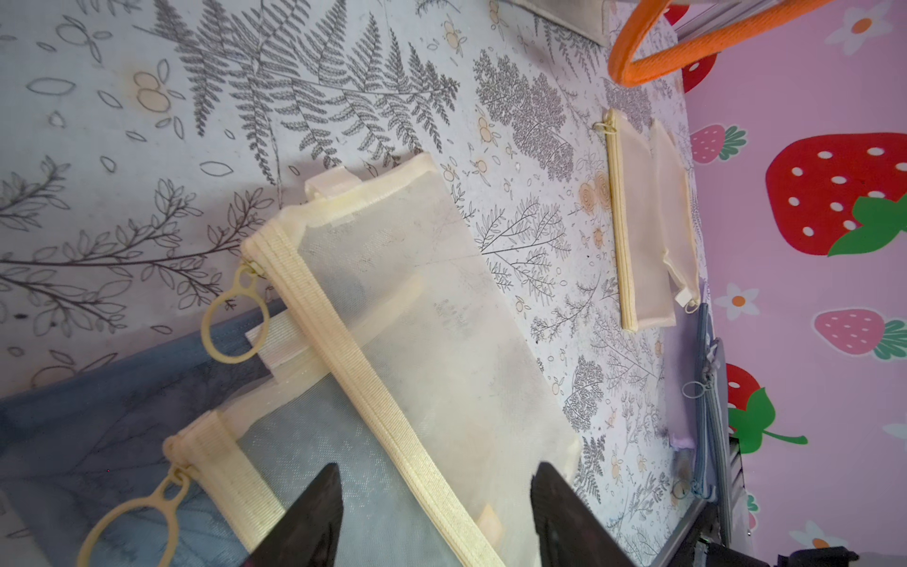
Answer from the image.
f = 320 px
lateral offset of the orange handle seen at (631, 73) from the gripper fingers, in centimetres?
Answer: right: 13.4cm
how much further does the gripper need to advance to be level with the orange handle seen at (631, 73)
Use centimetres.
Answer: ~20.4cm
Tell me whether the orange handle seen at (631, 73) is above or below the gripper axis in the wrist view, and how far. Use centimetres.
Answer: up: 11.7cm
